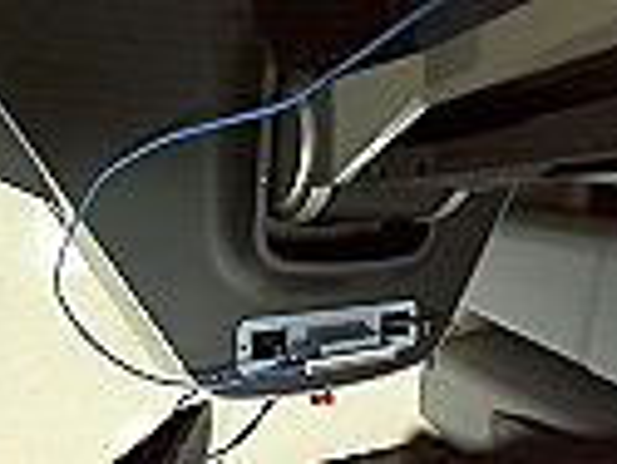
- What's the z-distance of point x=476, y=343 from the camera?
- Depth: 1.094 m.
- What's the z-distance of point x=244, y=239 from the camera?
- Depth: 0.391 m.
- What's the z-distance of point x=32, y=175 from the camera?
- Depth: 0.379 m.
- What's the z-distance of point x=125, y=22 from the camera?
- Depth: 0.349 m.
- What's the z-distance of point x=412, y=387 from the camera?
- Depth: 1.076 m.
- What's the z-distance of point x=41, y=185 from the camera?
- Depth: 0.392 m.
